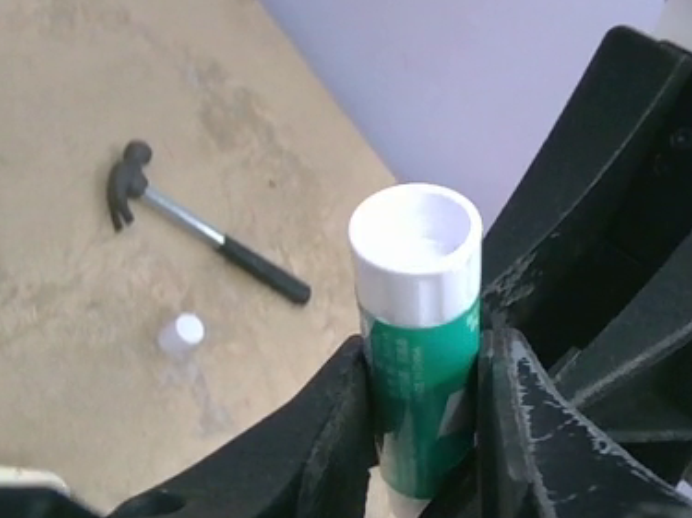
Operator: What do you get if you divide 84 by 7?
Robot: Dividing 84 by 7 gives 12.
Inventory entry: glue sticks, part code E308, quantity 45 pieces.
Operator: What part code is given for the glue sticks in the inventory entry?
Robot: The part code given for the glue sticks is E308.
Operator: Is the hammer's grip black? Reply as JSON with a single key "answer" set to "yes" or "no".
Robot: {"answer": "yes"}
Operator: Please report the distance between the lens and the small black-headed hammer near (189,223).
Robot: 0.566 m.
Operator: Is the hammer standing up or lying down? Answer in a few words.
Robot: Lying down on its side
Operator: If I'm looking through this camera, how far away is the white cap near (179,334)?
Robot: 0.506 m.
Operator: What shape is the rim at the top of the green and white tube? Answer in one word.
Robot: Round
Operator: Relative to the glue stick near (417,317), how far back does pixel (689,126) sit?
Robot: 0.054 m.
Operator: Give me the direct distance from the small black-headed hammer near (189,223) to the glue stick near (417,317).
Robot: 0.462 m.
